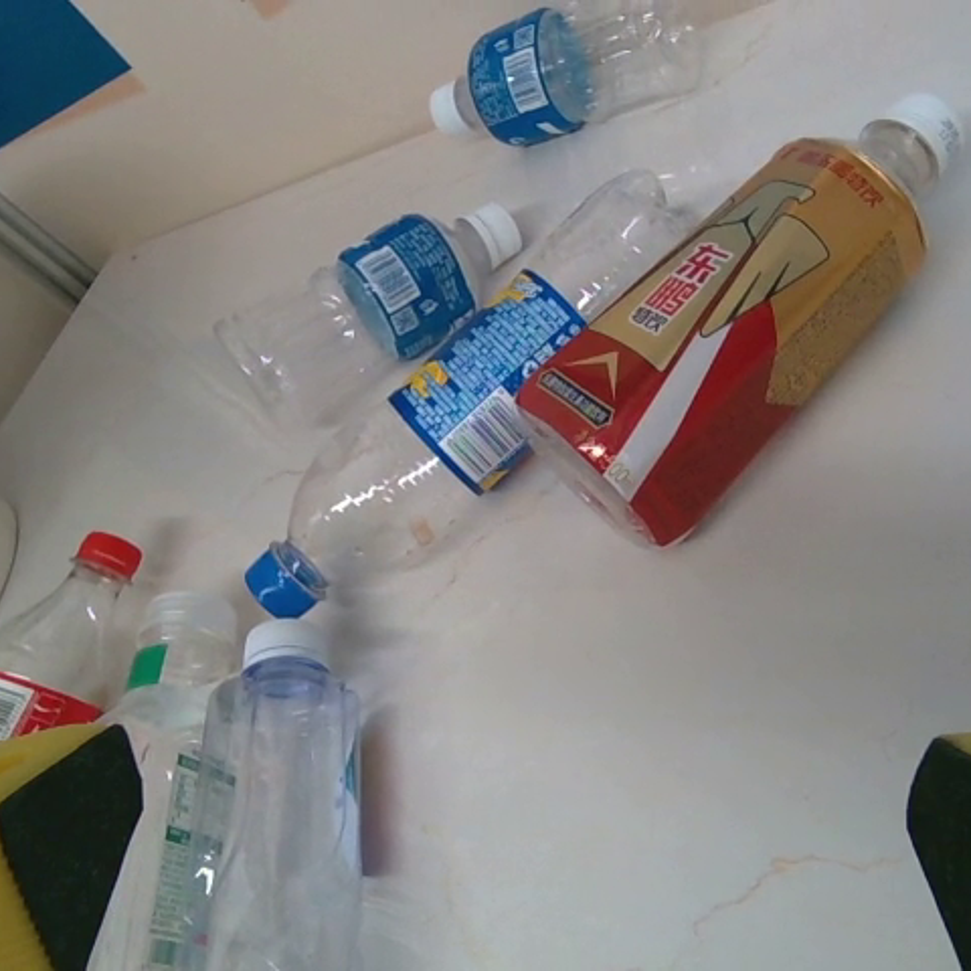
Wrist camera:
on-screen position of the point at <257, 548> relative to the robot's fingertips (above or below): above
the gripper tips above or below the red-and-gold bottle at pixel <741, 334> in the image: below
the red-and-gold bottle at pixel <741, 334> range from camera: 0.245 m
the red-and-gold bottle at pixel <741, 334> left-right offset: right 0.068 m
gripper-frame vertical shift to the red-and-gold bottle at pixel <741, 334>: up 0.004 m
